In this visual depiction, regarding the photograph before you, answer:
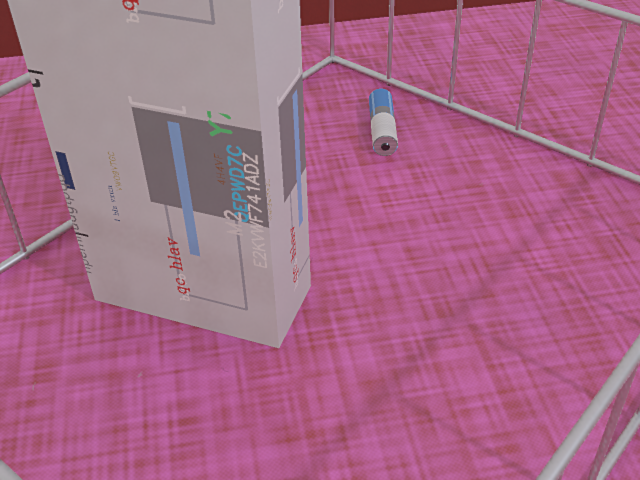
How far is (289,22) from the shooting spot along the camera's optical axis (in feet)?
0.959

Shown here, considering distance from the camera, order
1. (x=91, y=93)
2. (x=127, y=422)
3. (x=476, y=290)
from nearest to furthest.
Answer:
1. (x=91, y=93)
2. (x=127, y=422)
3. (x=476, y=290)

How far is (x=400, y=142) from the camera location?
48.2cm

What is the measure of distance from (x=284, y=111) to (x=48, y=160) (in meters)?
0.221

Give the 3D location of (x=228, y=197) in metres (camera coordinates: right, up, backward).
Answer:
(-0.035, 0.016, -0.316)

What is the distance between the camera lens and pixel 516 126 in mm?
479

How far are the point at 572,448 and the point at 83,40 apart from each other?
208 millimetres

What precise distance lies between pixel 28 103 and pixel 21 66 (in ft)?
0.161

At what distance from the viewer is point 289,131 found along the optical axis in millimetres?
317

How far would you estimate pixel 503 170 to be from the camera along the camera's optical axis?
0.460m

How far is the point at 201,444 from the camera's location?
0.331m

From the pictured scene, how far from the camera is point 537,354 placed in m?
0.362

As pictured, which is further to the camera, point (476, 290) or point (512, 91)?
point (512, 91)

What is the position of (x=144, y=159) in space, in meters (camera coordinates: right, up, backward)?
(-0.068, 0.031, -0.318)

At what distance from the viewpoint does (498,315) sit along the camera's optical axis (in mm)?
379

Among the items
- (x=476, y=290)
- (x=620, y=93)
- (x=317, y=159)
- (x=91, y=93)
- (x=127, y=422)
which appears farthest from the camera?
(x=620, y=93)

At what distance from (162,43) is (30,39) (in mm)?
55

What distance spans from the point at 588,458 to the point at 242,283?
155 mm

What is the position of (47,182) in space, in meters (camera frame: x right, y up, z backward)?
(-0.152, 0.032, -0.461)

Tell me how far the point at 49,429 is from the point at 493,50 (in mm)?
379

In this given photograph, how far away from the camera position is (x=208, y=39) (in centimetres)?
27.1

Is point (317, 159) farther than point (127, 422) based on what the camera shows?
Yes

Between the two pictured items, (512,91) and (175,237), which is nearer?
(175,237)
